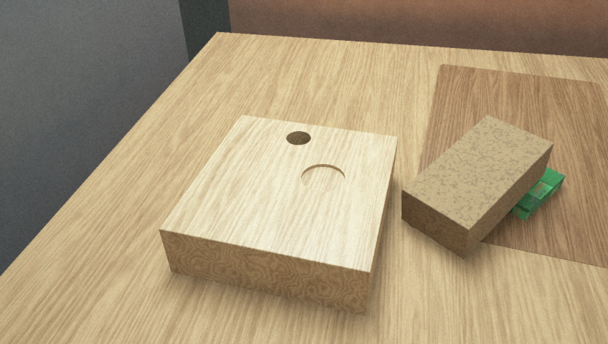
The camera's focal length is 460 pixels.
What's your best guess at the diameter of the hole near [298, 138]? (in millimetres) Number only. 27
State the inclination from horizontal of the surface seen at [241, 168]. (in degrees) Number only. 0
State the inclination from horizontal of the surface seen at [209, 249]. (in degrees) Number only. 90
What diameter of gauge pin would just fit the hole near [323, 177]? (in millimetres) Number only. 42
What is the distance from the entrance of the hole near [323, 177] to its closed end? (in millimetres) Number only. 4
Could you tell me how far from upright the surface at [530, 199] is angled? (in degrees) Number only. 90
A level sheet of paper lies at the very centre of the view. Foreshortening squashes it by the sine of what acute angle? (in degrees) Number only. 39
